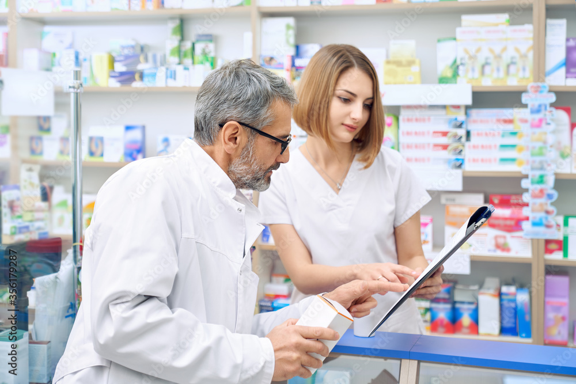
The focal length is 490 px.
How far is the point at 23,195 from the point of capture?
2350 mm

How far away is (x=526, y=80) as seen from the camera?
2.79 metres

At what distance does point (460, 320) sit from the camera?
2955 mm

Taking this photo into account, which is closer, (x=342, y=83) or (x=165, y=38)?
(x=342, y=83)

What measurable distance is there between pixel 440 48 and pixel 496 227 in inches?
44.0

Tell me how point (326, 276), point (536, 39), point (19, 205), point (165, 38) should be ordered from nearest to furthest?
point (326, 276)
point (19, 205)
point (536, 39)
point (165, 38)

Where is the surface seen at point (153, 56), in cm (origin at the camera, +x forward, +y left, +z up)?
(330, 91, 92)

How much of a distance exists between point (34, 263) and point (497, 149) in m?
2.52

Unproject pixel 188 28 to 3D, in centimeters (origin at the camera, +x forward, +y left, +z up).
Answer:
(350, 71, 117)

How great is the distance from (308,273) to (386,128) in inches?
63.1

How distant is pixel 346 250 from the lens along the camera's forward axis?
1.71 m

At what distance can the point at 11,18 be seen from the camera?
3557mm

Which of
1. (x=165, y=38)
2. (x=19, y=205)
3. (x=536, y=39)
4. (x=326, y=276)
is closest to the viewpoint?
(x=326, y=276)

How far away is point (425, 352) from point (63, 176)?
117 inches

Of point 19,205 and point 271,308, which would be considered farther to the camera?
point 271,308

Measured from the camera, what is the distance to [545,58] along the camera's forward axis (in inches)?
109

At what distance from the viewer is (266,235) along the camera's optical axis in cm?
312

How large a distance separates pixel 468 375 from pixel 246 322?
574 mm

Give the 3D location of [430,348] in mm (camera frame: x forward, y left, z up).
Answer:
(1285, -376, -413)

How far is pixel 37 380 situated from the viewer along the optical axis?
50.3 inches

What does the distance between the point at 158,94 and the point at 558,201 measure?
2813 mm

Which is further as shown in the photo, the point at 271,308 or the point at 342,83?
the point at 271,308

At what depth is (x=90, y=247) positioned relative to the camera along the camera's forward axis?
1.01 meters
